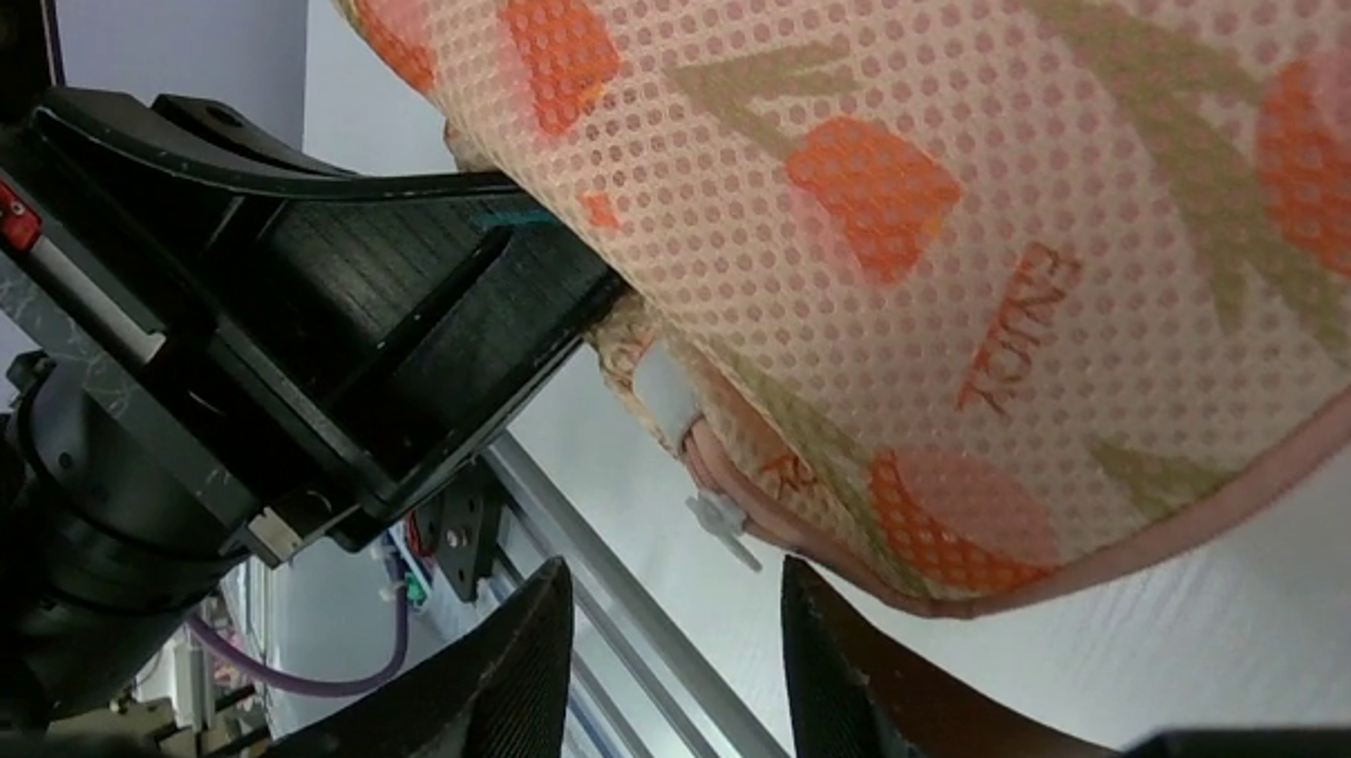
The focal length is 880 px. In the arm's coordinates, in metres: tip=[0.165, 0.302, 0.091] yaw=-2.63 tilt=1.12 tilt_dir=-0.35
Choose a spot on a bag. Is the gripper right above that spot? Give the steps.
Bag: pixel (1000, 222)
Going straight down, the gripper lands at: (966, 525)
Gap right in the picture ~ 0.060 m
Gap up in the picture ~ 0.052 m
Picture right, in the arm's axes = (cos(yaw), sin(yaw)) = (cos(-2.63), sin(-2.63)) = (-0.872, -0.490)
Picture up, in the arm's axes = (-sin(yaw), cos(yaw)) = (0.490, -0.872)
Move = gap right * picture right + gap up * picture up = 0.060 * (-0.872, -0.490) + 0.052 * (0.490, -0.872) = (-0.027, -0.075) m
Target = tip + move = (0.165, 0.302) + (-0.027, -0.075) = (0.138, 0.227) m
Length of the move = sqrt((-0.027)**2 + (-0.075)**2) = 0.080 m
Lined up (within 0.02 m)? 0.080 >= 0.02, so no
